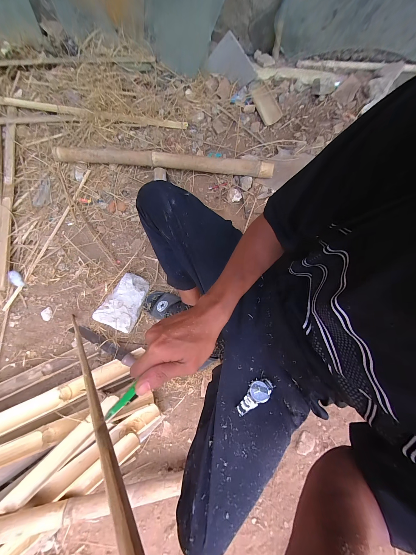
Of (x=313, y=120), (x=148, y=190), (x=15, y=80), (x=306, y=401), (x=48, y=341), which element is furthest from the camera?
(x=15, y=80)

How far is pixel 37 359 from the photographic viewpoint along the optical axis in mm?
767

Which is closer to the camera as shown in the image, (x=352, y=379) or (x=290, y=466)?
(x=352, y=379)

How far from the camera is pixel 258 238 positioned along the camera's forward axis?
1.055 feet

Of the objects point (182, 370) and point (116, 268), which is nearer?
point (182, 370)

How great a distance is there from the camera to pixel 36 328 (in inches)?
31.62

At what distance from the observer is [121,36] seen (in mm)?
1227

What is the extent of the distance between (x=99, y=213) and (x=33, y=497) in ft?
3.19

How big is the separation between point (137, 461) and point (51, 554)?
1.183ft

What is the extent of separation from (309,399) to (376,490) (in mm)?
171

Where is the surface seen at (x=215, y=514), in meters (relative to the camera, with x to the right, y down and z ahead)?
(0.013, 0.412, 0.352)

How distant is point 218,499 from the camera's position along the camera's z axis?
35.9 centimetres

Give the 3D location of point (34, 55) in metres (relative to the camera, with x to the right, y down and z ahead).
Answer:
(-1.038, -1.333, 1.214)

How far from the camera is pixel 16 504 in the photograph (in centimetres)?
56.5

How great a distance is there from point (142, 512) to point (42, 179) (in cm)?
137.4

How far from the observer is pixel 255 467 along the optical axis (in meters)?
0.37

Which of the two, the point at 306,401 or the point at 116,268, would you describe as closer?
the point at 306,401

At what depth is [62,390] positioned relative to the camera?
658 millimetres

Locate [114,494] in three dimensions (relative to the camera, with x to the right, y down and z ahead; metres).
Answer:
(-0.061, 0.141, 0.131)

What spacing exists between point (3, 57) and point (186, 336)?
209.0cm

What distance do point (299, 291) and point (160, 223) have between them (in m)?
0.32

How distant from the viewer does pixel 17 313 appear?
0.81m

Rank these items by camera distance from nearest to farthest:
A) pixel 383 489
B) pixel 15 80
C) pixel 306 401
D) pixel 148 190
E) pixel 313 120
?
1. pixel 383 489
2. pixel 306 401
3. pixel 148 190
4. pixel 313 120
5. pixel 15 80
